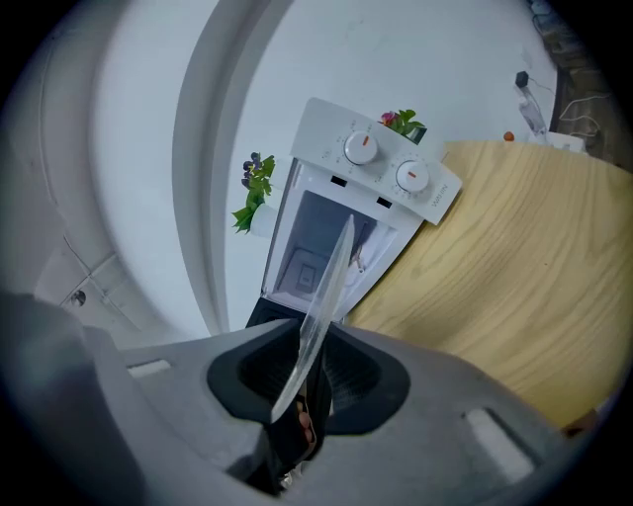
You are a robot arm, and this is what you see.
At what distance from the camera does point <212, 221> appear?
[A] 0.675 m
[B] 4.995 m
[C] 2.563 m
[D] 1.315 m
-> A
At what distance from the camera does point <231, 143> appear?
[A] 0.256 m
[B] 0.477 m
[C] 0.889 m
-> B
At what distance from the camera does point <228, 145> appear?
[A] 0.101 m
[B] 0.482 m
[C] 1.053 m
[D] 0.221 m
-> B
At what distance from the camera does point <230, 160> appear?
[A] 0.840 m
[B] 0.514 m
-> B
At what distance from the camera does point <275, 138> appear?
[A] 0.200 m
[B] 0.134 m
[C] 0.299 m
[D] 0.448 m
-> D
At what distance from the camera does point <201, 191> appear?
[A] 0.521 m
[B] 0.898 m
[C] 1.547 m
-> A
